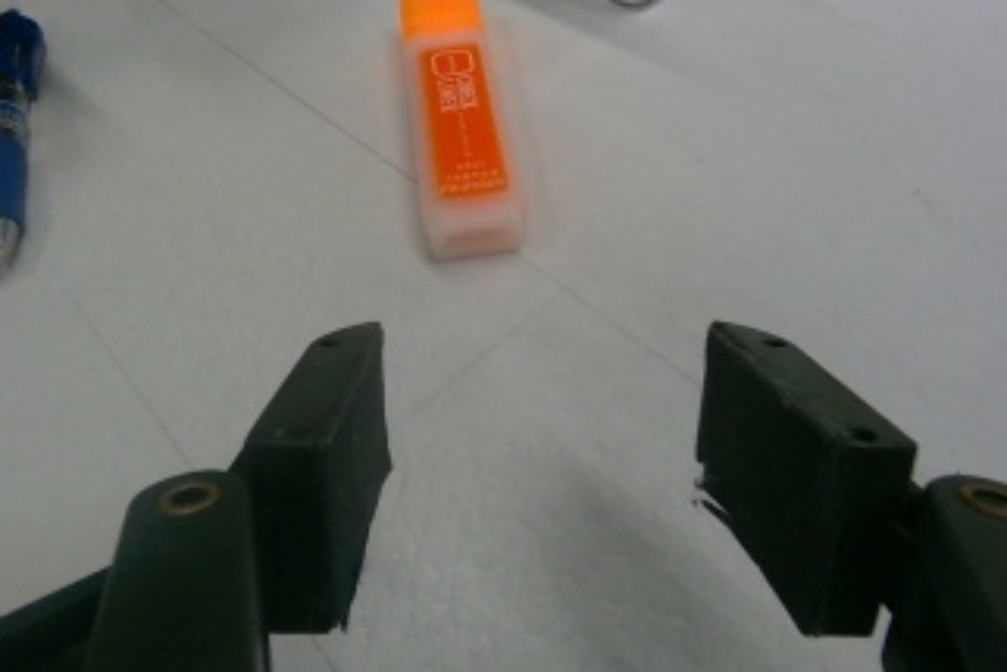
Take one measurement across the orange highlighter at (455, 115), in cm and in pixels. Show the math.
Real size ≈ 2.3 cm
Opposite edges: (415, 121), (498, 109)
Size in the image = sqrt((498 - 415)^2 + (121 - 109)^2) = 84 px
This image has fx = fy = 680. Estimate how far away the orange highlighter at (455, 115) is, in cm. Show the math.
Depth = focal length * real size / size in the image = 680 * 2.3 / 84 = 18.6 cm
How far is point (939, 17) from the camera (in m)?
0.223
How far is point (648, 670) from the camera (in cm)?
11.8
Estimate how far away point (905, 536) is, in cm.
6.7
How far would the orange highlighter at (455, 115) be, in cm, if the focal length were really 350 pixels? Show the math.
Depth = focal length * real size / size in the image = 350 * 2.3 / 84 = 9.6 cm
